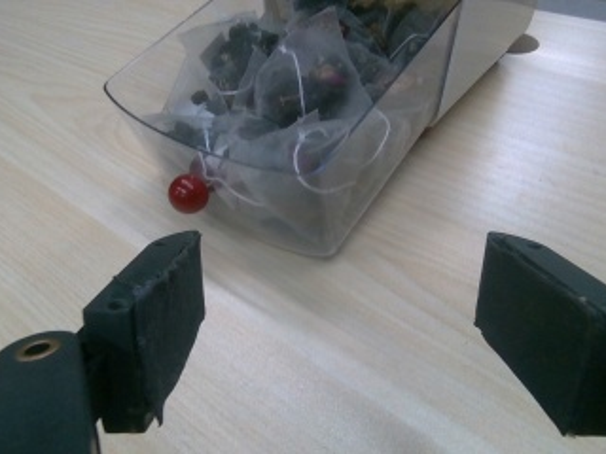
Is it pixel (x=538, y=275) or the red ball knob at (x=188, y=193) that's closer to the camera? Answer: Pixel (x=538, y=275)
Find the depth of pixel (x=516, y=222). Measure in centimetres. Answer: 20.2 cm
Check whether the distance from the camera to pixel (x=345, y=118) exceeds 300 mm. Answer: No
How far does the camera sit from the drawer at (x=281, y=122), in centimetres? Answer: 17.6 cm
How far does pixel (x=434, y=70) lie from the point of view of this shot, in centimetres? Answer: 19.2 cm
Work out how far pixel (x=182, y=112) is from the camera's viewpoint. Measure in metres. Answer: 0.209 m
